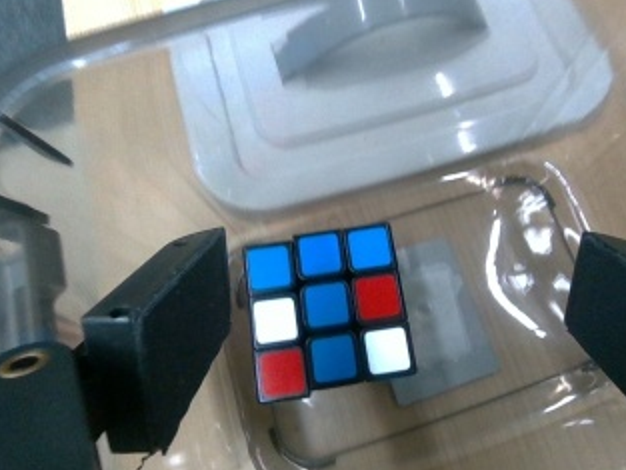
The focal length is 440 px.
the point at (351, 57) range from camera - 256 millimeters
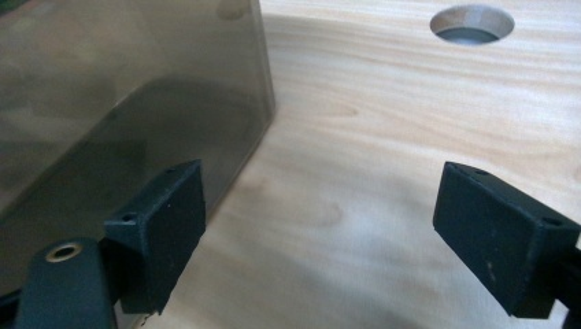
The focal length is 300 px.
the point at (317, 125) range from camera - 171 millimeters
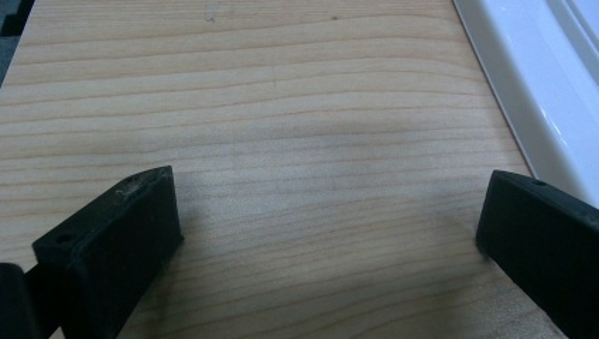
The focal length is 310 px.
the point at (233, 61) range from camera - 126 millimeters
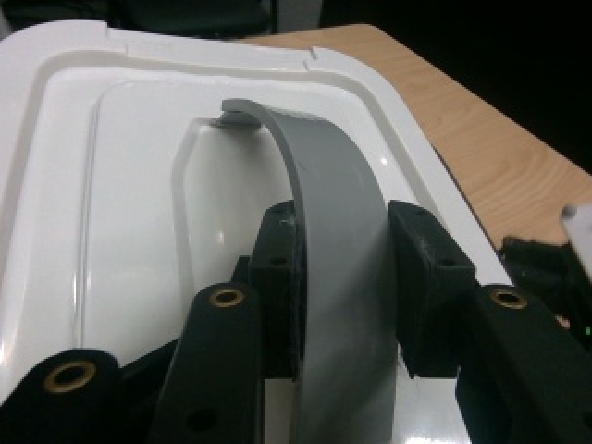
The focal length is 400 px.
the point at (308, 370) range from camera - 76 millimeters
